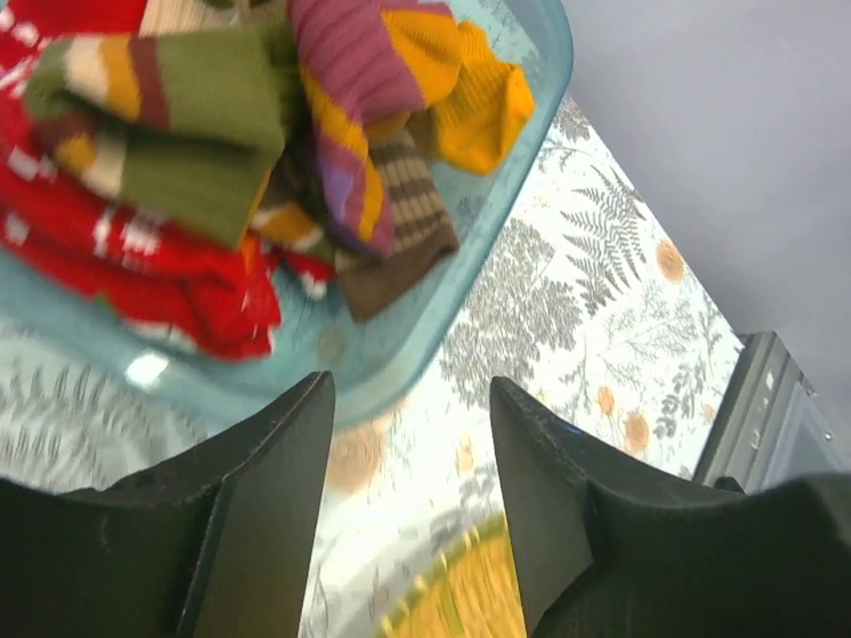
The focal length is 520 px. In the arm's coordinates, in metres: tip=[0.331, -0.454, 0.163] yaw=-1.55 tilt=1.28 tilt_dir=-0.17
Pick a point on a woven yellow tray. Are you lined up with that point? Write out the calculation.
Woven yellow tray: at (468, 594)
Spot straight below the gripper: (267, 440)
Error right in the image ≈ 0.112 m
Error up in the image ≈ -0.075 m
Image right, in the arm's axes = (cos(yaw), sin(yaw)) = (cos(-1.55), sin(-1.55)) = (0.021, -1.000)
Image up, in the arm's axes = (-sin(yaw), cos(yaw)) = (1.000, 0.021)
Move = error right * image right + error up * image up = 0.112 * (0.021, -1.000) + (-0.075) * (1.000, 0.021) = (-0.073, -0.114) m
Target = tip + move = (0.331, -0.454) + (-0.073, -0.114) = (0.258, -0.568) m
Distance to move = sqrt((-0.073)^2 + (-0.114)^2) = 0.135 m
Lined up (within 0.02 m)? 0.135 >= 0.02, so no
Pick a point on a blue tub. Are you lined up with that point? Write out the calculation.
Blue tub: at (234, 388)
Spot straight below the gripper: (267, 440)
Error right in the image ≈ -0.019 m
Error up in the image ≈ 0.023 m
Image right, in the arm's axes = (cos(yaw), sin(yaw)) = (cos(-1.55), sin(-1.55)) = (0.021, -1.000)
Image up, in the arm's axes = (-sin(yaw), cos(yaw)) = (1.000, 0.021)
Move = error right * image right + error up * image up = -0.019 * (0.021, -1.000) + 0.023 * (1.000, 0.021) = (0.023, 0.019) m
Target = tip + move = (0.331, -0.454) + (0.023, 0.019) = (0.354, -0.435) m
Distance to move = sqrt(0.023^2 + 0.019^2) = 0.030 m
Lined up (within 0.02 m)? 0.030 >= 0.02, so no
